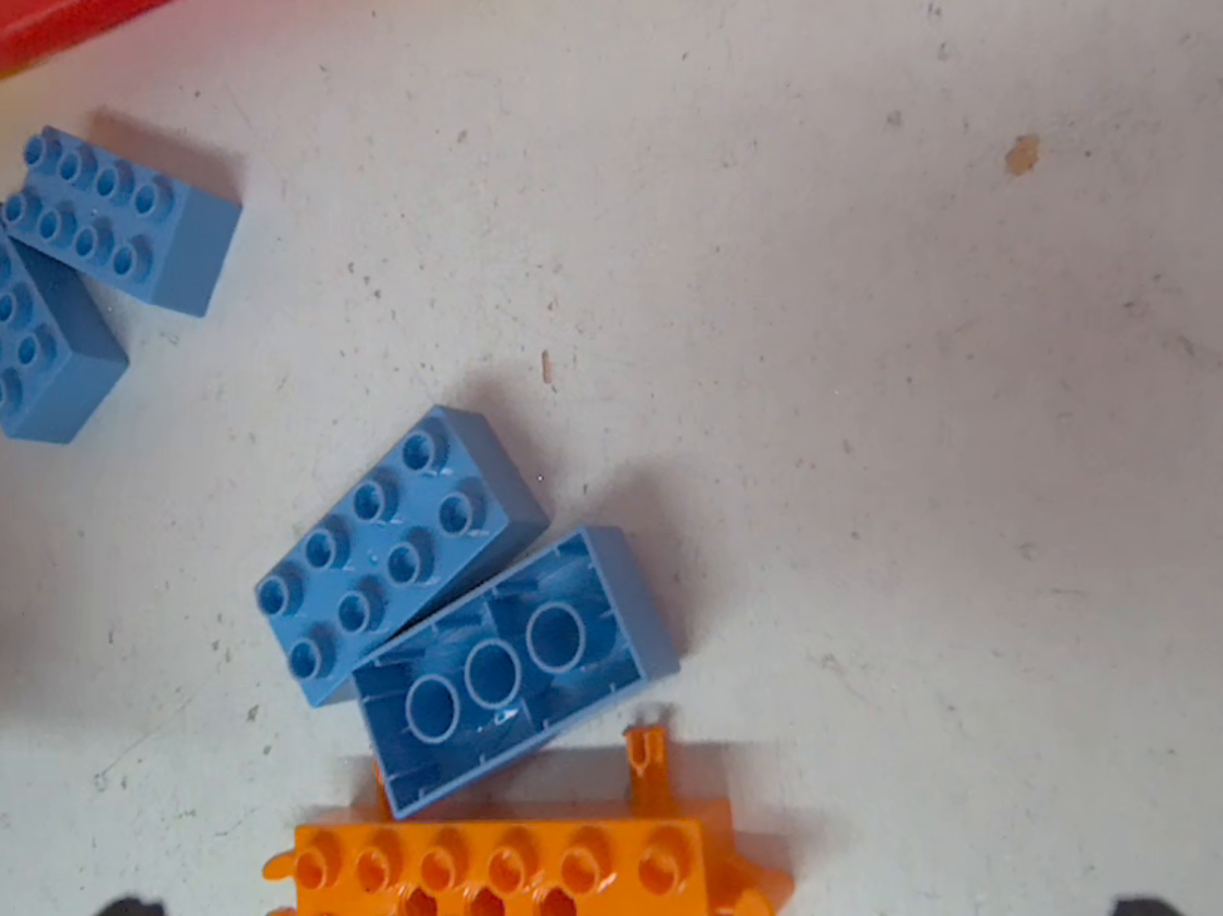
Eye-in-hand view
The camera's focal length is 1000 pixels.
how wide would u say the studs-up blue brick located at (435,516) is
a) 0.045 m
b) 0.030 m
b
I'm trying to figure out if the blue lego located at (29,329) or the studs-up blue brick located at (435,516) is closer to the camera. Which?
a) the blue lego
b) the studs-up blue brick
b
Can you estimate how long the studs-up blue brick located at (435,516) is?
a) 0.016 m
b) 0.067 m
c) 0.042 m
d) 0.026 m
b
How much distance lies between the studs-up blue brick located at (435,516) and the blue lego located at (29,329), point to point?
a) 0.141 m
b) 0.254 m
a
